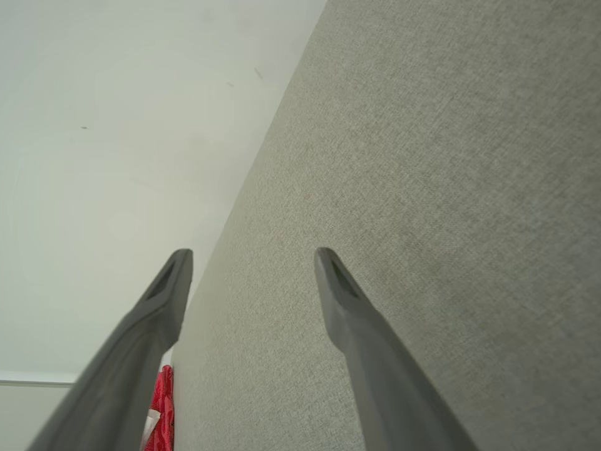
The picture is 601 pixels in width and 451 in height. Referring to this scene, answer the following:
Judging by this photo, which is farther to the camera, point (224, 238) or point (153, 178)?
point (153, 178)

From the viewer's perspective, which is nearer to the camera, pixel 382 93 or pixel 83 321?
pixel 382 93

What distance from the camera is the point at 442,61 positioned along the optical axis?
150 millimetres

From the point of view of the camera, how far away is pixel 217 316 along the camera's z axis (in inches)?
13.57

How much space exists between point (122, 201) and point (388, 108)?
0.549 metres

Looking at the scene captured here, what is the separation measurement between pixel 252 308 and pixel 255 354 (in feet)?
0.126

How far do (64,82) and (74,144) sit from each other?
0.101 metres

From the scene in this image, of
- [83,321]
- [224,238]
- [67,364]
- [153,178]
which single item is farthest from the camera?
[67,364]

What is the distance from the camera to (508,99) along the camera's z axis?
0.122 metres

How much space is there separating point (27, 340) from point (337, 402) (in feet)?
3.261

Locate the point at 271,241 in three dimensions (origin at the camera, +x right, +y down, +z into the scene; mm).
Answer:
(-25, 14, 264)

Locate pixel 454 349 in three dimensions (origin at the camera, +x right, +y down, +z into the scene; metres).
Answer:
(0.059, 0.048, 0.123)

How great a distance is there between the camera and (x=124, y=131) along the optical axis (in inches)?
18.74

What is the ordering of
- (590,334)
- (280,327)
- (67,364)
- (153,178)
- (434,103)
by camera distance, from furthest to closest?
(67,364)
(153,178)
(280,327)
(434,103)
(590,334)

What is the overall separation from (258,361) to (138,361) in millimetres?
194

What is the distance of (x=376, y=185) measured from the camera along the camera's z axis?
0.170 meters

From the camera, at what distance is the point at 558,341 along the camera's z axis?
10.0cm

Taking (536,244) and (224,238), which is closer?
(536,244)

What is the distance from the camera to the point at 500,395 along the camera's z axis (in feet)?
0.357

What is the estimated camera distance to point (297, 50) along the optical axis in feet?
1.530

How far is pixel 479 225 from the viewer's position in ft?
0.405

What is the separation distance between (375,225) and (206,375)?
0.913ft

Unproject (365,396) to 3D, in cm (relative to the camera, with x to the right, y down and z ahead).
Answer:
(1.4, 3.7, 6.7)
